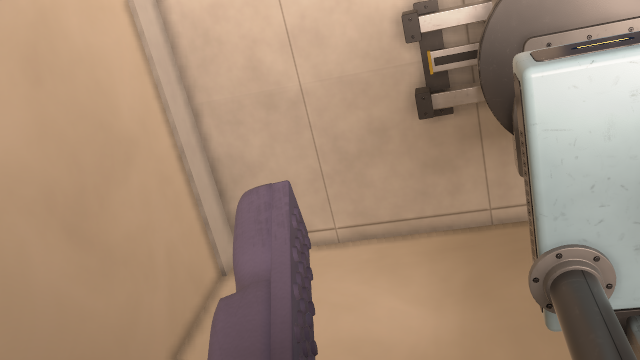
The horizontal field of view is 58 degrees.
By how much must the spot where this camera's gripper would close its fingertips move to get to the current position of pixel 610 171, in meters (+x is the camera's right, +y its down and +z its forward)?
(0.295, -0.014, 0.458)

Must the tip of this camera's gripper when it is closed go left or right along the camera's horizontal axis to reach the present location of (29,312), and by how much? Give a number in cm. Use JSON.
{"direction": "left", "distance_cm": 48.8}

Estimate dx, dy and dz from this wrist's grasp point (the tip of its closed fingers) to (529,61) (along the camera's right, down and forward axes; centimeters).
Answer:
(21.2, -12.4, 45.3)

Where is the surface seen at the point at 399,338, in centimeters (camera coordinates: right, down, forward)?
(17.8, 35.4, 128.4)

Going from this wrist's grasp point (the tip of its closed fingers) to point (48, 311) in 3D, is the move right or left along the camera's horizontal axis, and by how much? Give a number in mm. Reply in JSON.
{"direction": "left", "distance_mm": 477}

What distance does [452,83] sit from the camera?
1.495 metres

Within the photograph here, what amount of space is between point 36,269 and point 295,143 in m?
0.807

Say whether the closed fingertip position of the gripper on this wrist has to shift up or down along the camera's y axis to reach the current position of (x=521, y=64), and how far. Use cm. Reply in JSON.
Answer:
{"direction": "up", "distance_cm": 12.1}

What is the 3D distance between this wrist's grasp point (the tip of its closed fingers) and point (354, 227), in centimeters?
161.0

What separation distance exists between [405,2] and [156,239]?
849 mm

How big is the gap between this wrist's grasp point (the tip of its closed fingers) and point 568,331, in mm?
507

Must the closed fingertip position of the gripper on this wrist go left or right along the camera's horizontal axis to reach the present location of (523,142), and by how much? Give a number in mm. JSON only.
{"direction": "right", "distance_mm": 220}

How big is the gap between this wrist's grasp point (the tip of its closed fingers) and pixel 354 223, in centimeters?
160.3

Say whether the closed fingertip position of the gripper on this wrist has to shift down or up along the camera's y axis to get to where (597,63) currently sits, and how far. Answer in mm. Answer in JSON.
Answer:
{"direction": "up", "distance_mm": 114}

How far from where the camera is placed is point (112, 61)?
4.343ft

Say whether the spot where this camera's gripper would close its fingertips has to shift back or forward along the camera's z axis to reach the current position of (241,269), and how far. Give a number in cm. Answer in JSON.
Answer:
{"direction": "back", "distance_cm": 1.9}

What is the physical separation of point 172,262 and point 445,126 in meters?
0.800

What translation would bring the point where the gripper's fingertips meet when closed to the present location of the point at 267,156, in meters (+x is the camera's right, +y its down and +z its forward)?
(-0.149, -0.074, 1.550)

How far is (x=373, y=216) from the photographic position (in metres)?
1.693

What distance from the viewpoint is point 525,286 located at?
4.432ft
